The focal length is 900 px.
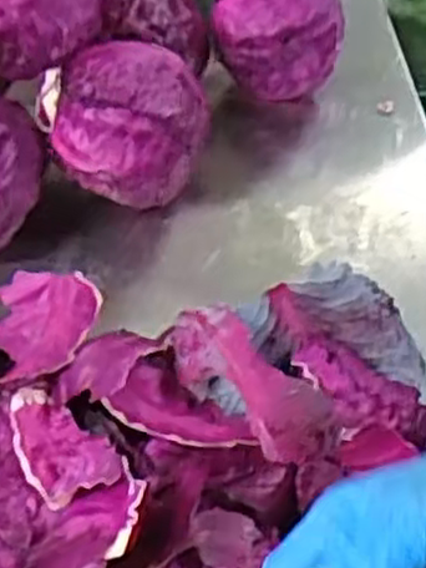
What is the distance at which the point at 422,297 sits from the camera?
0.540 meters

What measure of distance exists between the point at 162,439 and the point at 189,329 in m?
0.074

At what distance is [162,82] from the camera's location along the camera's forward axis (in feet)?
1.796

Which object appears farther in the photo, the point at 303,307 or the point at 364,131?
the point at 364,131

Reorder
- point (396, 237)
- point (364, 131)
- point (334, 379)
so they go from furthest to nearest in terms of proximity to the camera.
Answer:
point (364, 131)
point (396, 237)
point (334, 379)

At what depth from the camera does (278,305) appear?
1.686 feet

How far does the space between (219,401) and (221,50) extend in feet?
0.895

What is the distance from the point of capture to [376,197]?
59.0 cm

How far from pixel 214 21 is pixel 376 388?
0.303 m

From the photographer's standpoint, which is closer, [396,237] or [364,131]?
[396,237]

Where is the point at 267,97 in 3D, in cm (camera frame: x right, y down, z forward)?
(4.0, -13.5, 65.4)

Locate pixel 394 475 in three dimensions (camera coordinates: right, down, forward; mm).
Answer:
(60, 64, 296)

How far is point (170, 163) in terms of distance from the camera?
1.826 feet

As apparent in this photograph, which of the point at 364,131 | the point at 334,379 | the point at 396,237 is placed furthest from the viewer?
the point at 364,131

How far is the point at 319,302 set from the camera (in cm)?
51.1

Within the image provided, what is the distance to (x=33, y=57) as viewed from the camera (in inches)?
21.59

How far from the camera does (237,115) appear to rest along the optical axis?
660mm

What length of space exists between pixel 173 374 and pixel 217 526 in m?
0.120

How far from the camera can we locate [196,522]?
1.289ft

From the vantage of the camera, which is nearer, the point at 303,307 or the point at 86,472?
the point at 86,472

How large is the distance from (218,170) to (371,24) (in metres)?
0.166

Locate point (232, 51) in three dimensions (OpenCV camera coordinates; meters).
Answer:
(0.014, -0.160, 0.628)

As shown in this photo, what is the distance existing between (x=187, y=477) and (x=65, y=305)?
0.447 ft
